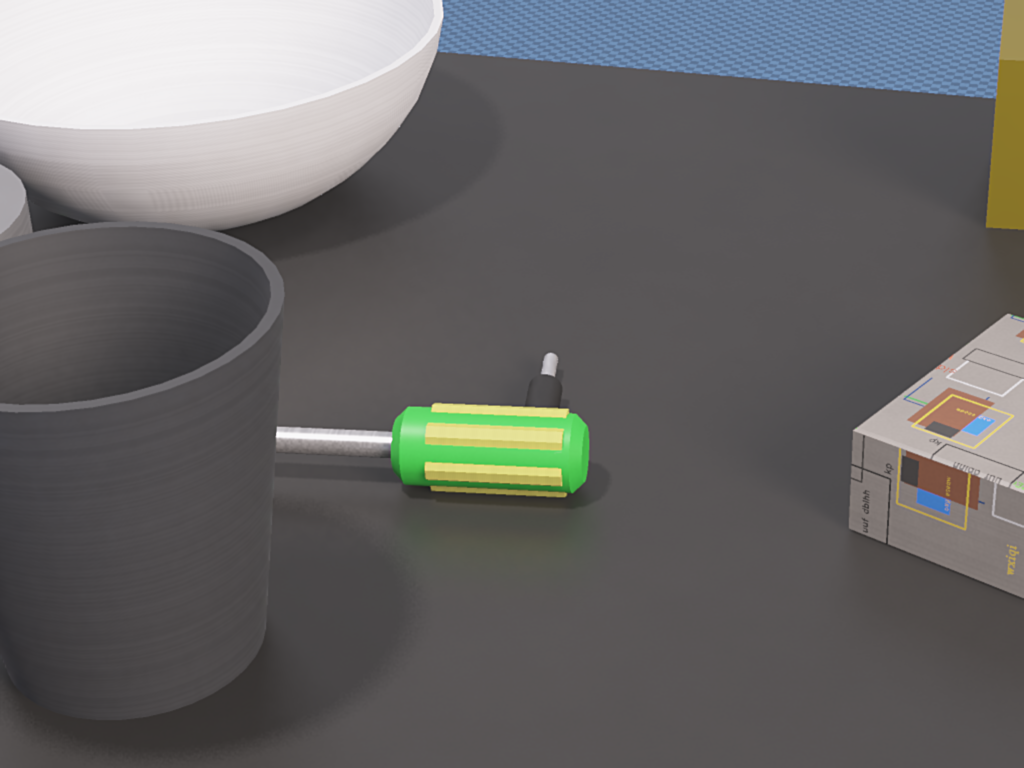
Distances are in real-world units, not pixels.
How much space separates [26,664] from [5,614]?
0.61 inches

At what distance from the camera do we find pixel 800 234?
26.88 inches

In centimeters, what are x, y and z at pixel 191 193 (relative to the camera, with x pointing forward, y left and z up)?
(65.2, 10.1, 6.0)

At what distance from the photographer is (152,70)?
78.3cm

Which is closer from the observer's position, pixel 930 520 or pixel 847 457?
pixel 930 520

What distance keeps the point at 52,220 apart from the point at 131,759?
0.299 metres

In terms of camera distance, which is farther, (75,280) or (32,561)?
(75,280)

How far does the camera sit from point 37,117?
752mm

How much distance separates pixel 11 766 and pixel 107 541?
0.204 ft

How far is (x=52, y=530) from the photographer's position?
44.1 centimetres

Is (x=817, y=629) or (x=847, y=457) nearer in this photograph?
(x=817, y=629)

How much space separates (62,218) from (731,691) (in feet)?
1.129

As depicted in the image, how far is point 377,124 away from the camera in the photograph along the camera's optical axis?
2.214 feet

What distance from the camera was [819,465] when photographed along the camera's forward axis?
1.835 ft

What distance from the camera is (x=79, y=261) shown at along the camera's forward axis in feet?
1.635

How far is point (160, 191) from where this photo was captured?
2.132ft

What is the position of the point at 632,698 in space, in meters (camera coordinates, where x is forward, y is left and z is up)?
(0.476, -0.028, -0.073)
